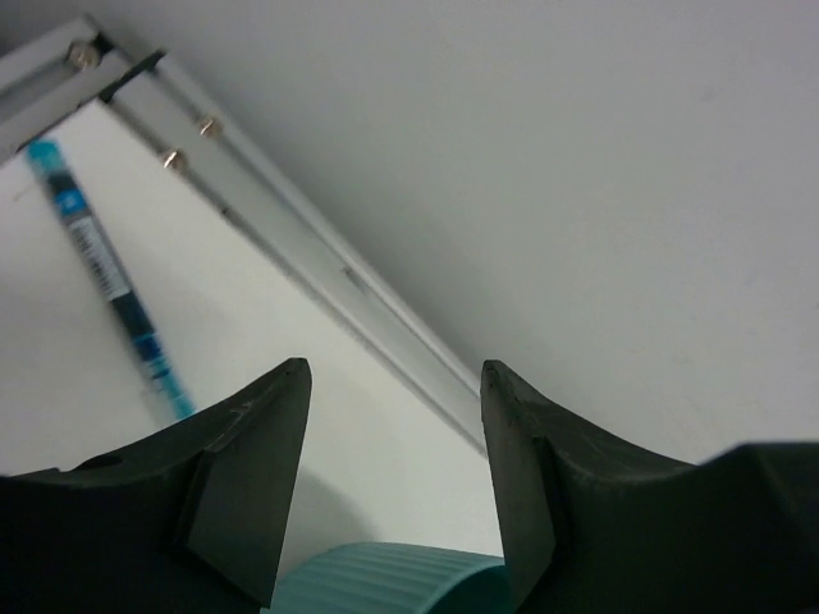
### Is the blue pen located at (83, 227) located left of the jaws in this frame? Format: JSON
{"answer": true}

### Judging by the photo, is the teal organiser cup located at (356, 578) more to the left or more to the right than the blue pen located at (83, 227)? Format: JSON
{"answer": "right"}

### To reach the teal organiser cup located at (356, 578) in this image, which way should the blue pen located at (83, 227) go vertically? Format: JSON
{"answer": "down"}

